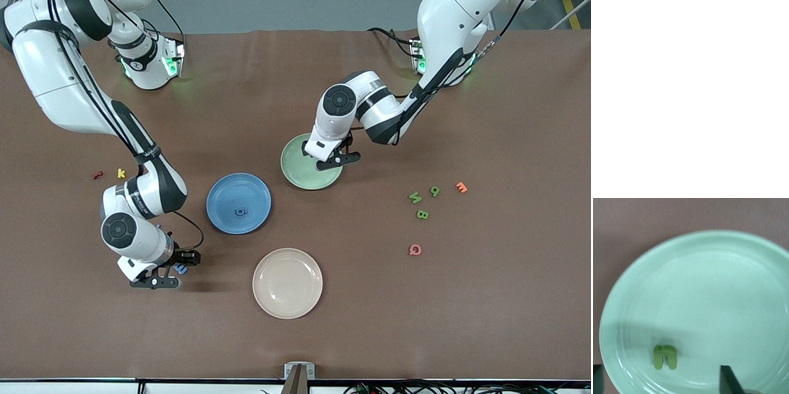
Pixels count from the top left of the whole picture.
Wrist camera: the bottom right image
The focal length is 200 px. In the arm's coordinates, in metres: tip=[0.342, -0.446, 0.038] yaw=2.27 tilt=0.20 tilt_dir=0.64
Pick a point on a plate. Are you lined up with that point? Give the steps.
Plate: pixel (665, 356)
Spot straight below the gripper: (664, 352)
Gap right in the picture ≈ 0.001 m
Gap up in the picture ≈ -0.008 m
Picture right, in the arm's axes = (cos(yaw), sin(yaw)) = (cos(2.27), sin(2.27)) = (-0.644, 0.765)
Picture up, in the arm's axes = (-sin(yaw), cos(yaw)) = (-0.765, -0.644)
Move = gap right * picture right + gap up * picture up = 0.001 * (-0.644, 0.765) + (-0.008) * (-0.765, -0.644) = (0.005, 0.006) m
New position = tip + move = (0.342, -0.446) + (0.005, 0.006) = (0.347, -0.440) m
Length of the move = sqrt(0.005^2 + 0.006^2) = 0.008 m
Lined up (within 0.02 m)? 0.008 < 0.02, so yes
